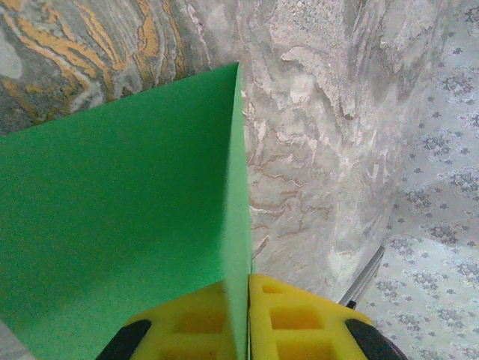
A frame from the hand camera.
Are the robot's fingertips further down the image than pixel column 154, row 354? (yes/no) no
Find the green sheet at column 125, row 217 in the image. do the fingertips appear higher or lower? lower
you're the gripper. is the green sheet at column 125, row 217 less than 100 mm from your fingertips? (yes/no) yes
